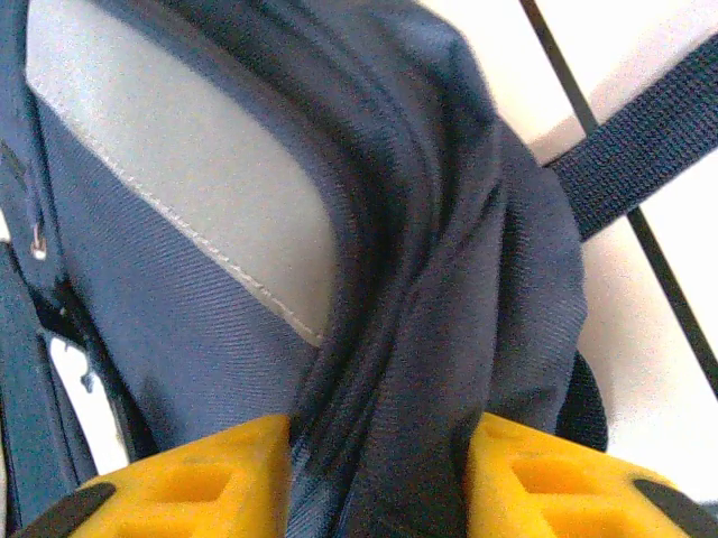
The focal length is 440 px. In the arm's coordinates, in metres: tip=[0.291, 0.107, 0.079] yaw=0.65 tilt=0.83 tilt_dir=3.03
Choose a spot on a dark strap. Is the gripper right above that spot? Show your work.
Dark strap: at (664, 129)
Where the gripper would land: (368, 437)
Offset right in the picture ≈ 0.051 m
Offset up in the picture ≈ 0.072 m
Picture right, in the arm's axes = (cos(yaw), sin(yaw)) = (cos(0.65), sin(0.65)) = (0.796, 0.605)
Picture up, in the arm's axes = (-sin(yaw), cos(yaw)) = (-0.605, 0.796)
Move = offset right * picture right + offset up * picture up = 0.051 * (0.796, 0.605) + 0.072 * (-0.605, 0.796) = (-0.003, 0.088) m
Target = tip + move = (0.291, 0.107) + (-0.003, 0.088) = (0.288, 0.195) m
Length of the move = sqrt((-0.003)^2 + 0.088^2) = 0.088 m
Lined up (within 0.02 m)? 0.088 >= 0.02, so no
